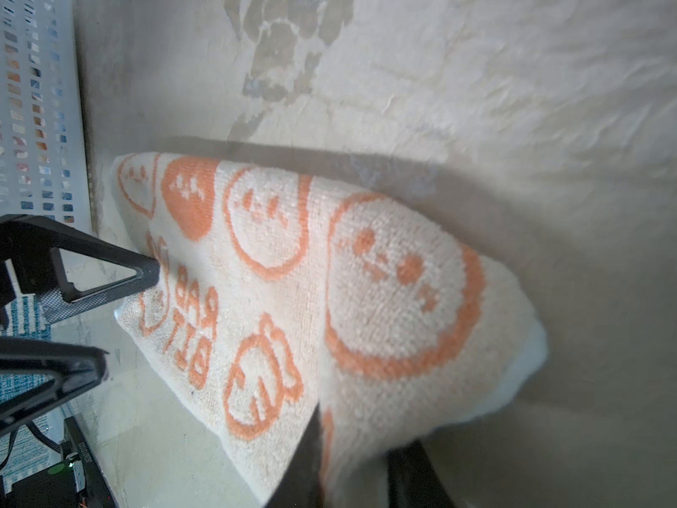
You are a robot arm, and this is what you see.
Between the surface at column 21, row 204 and the surface at column 656, row 210, the one more in the foreground is the surface at column 656, row 210.
Of the two, the surface at column 558, row 348 and the surface at column 28, row 362, the farther is the surface at column 28, row 362.
The distance between the lens and the surface at column 247, row 147 is 145 millimetres.
The depth at the surface at column 109, row 224 is 298 millimetres.
The 3D distance between the surface at column 109, row 224 and the surface at column 247, row 147 comes to 235 millimetres.
